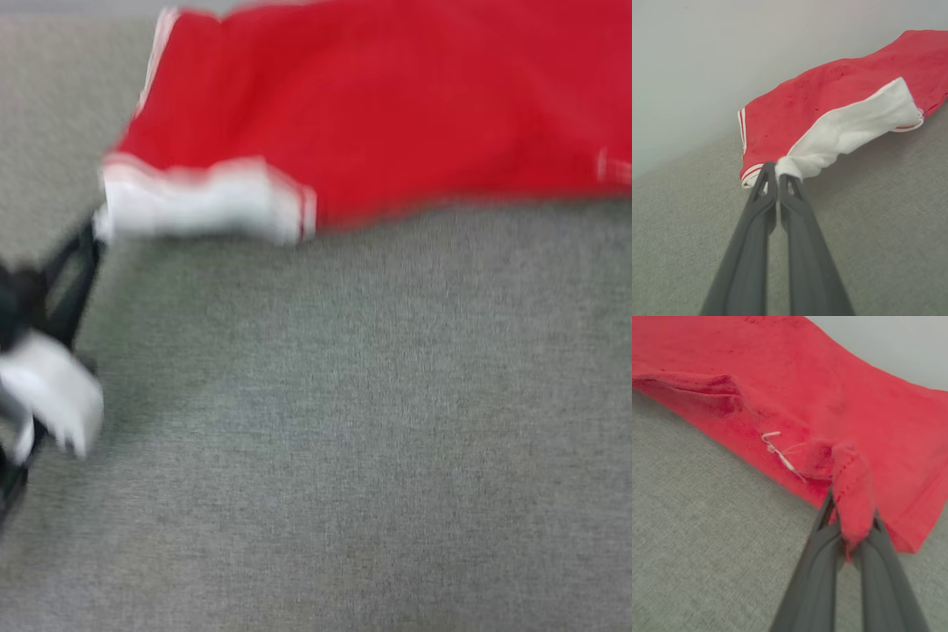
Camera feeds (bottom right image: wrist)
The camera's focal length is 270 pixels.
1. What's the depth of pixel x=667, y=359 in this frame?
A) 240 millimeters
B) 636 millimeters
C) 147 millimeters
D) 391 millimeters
A
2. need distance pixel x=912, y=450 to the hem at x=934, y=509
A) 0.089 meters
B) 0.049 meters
B
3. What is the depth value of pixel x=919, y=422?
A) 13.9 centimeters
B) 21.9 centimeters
B
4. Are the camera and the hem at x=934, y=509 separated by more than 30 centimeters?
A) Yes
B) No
B
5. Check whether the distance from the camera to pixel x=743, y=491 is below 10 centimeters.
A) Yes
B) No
B
